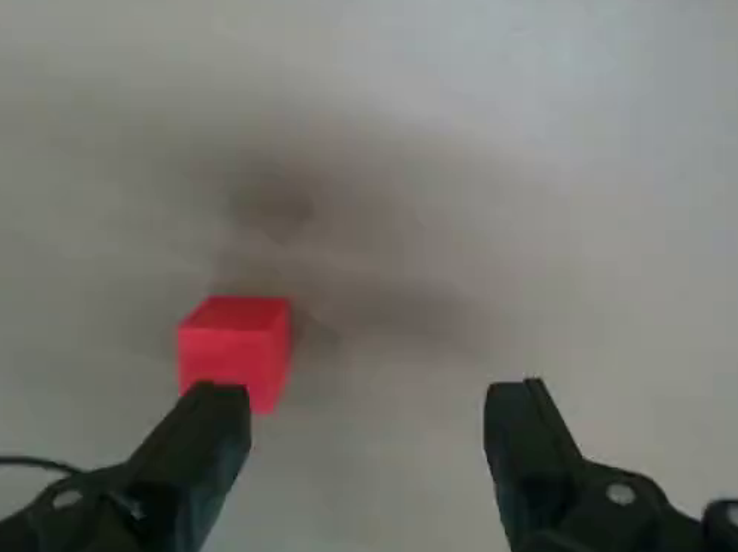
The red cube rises 4 cm from the table.
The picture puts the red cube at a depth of 21 cm.
